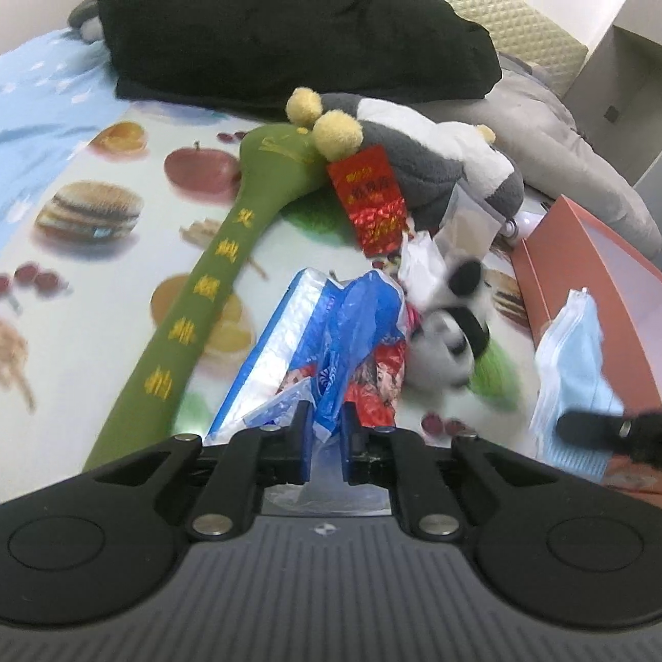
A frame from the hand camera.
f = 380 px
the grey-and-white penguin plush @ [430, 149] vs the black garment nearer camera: The grey-and-white penguin plush
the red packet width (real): 2 inches
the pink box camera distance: 12 inches
